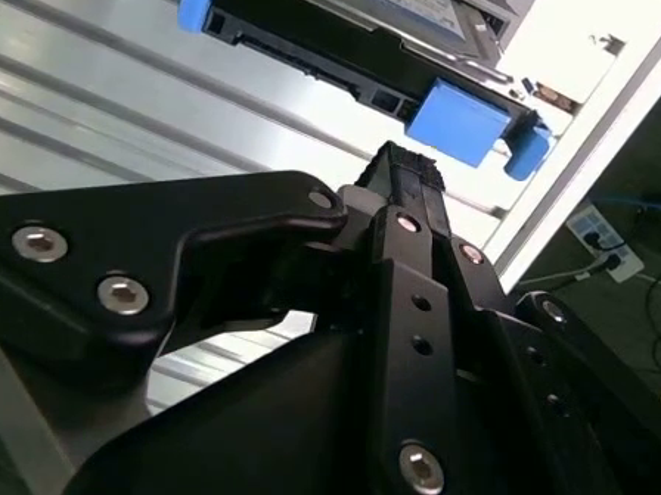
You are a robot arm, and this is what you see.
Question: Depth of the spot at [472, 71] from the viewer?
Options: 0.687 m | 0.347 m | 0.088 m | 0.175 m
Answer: 0.175 m

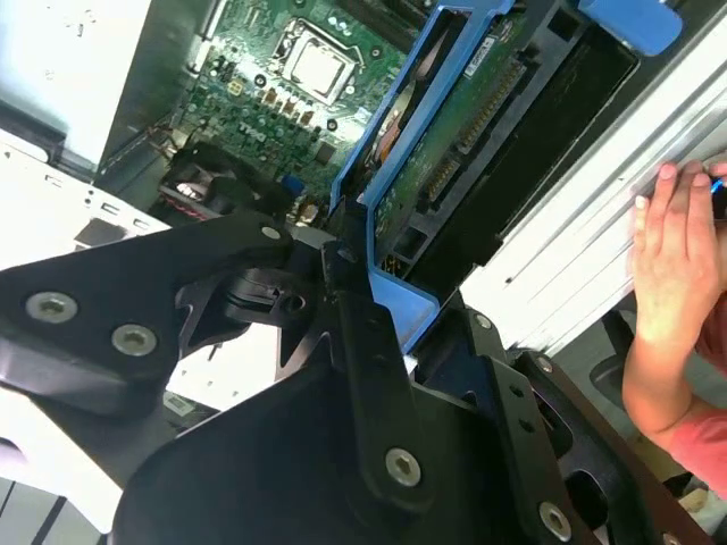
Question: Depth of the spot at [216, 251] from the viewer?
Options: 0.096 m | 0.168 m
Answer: 0.096 m

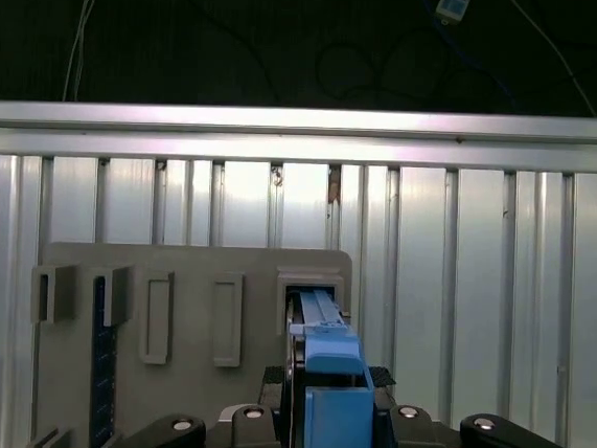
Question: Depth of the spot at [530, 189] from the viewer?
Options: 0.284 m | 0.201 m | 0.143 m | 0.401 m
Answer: 0.284 m

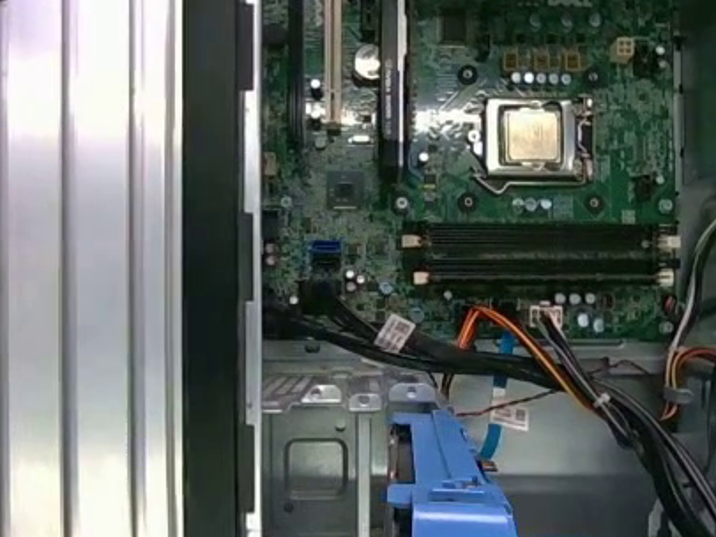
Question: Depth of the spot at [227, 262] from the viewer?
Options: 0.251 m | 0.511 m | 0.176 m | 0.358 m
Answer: 0.251 m

